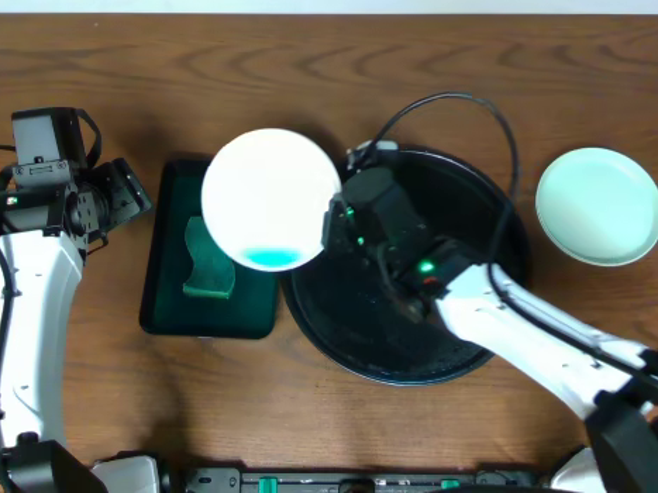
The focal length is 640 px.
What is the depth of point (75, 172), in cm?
61.6
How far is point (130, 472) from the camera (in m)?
0.64
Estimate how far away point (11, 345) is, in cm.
44.9
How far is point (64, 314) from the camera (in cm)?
51.0
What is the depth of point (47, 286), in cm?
48.6
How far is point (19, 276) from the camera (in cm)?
48.6
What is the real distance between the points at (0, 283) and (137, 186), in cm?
26.7
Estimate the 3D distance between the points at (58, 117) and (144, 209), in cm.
16.5
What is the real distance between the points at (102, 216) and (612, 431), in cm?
50.1
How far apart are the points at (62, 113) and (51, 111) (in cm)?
1.9
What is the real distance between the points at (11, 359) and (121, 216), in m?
0.29
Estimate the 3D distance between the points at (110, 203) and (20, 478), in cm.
36.7
